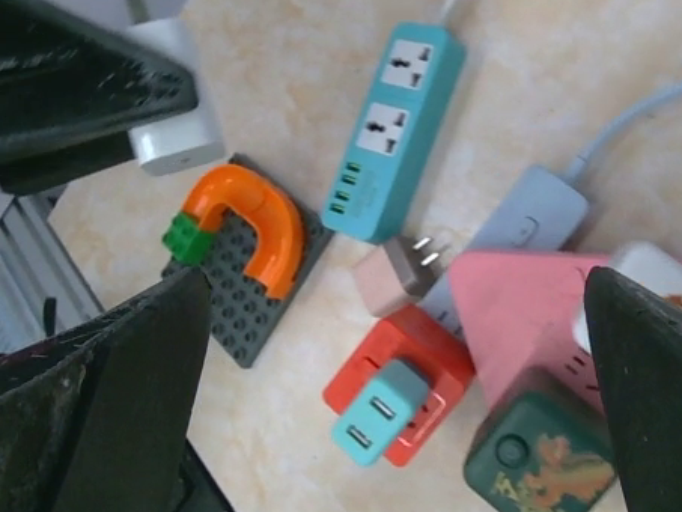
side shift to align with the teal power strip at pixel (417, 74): 0.6 cm right
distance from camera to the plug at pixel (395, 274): 42.9 cm
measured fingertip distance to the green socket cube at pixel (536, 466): 18.9 cm
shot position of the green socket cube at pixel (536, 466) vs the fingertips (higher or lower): lower
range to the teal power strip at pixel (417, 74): 45.6 cm
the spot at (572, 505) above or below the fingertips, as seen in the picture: below
